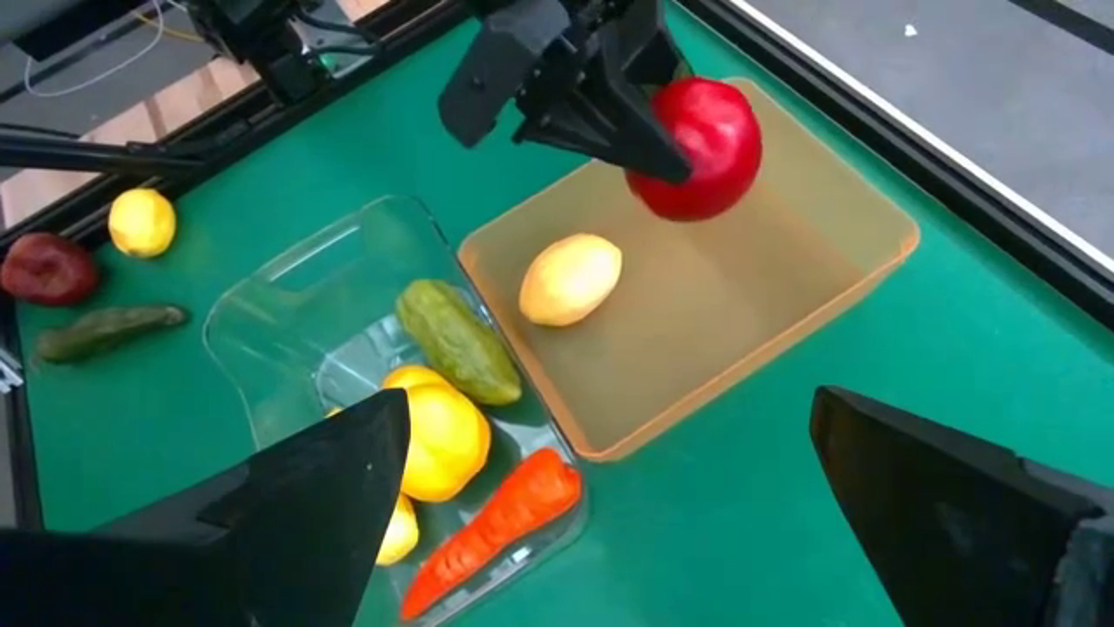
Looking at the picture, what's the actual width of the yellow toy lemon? roughly 54 mm
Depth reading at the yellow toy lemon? roughly 393 mm
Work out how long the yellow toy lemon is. roughly 80 mm
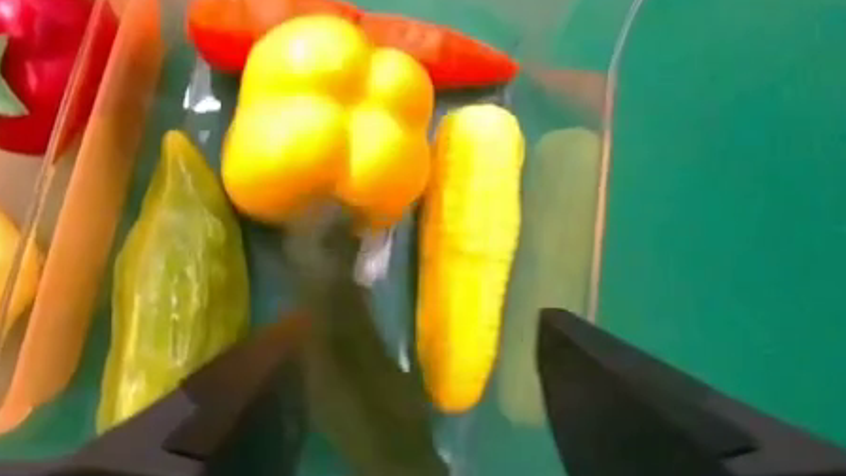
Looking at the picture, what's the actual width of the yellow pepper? roughly 63 mm
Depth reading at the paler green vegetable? roughly 203 mm
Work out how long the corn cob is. roughly 121 mm
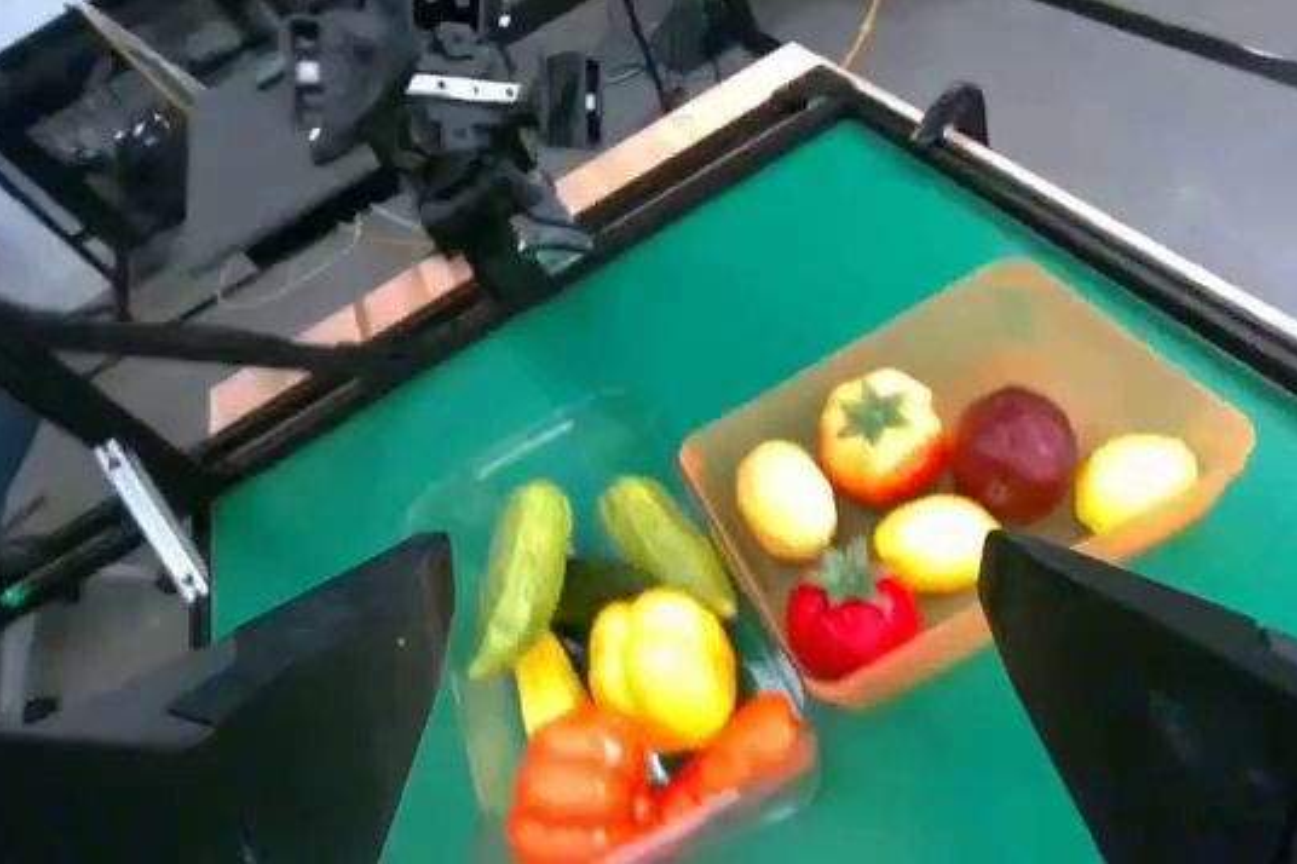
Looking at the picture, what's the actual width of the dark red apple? roughly 68 mm
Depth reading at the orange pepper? roughly 350 mm
